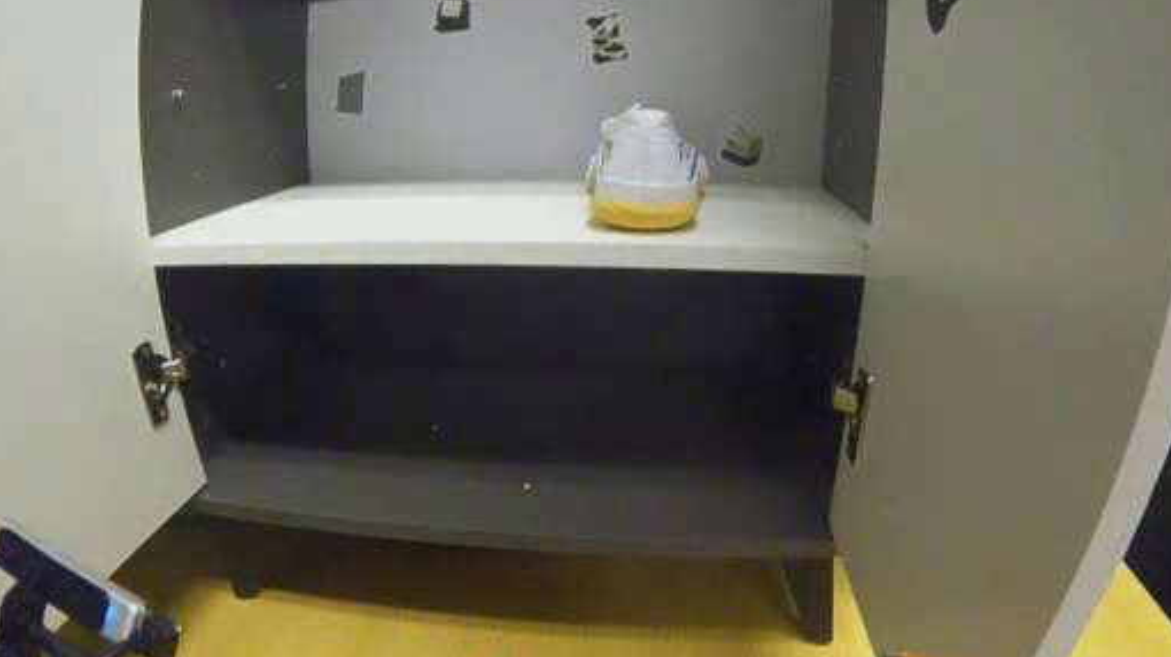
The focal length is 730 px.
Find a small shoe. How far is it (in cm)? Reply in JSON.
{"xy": [650, 166], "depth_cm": 38.6}
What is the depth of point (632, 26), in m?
0.58
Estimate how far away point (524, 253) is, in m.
0.38
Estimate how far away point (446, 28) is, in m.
0.58
